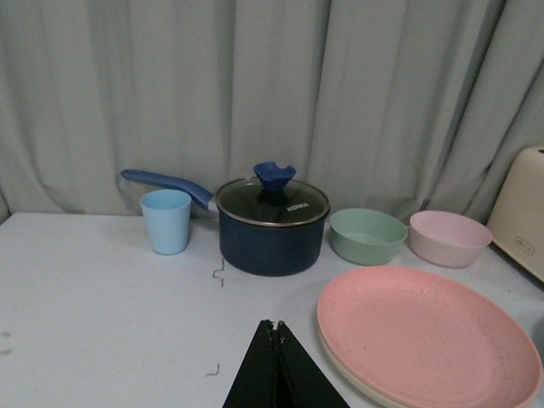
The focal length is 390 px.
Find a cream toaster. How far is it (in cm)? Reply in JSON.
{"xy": [516, 220], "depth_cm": 60.1}
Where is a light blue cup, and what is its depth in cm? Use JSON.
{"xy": [166, 218], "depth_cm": 57.8}
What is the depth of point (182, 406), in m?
0.383
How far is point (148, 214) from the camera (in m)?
0.583
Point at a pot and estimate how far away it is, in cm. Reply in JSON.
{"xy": [265, 248], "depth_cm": 54.3}
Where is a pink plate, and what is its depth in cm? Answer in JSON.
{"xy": [422, 343], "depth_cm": 44.5}
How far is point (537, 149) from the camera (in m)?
0.589
